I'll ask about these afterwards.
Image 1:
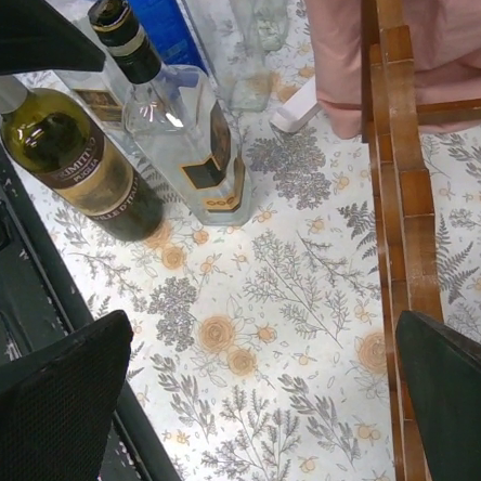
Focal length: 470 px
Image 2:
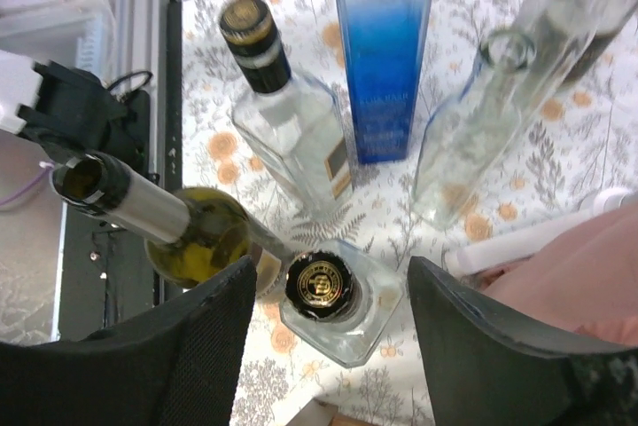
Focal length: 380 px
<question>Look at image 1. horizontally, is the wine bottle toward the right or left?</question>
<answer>left</answer>
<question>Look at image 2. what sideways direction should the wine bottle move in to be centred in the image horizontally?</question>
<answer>right</answer>
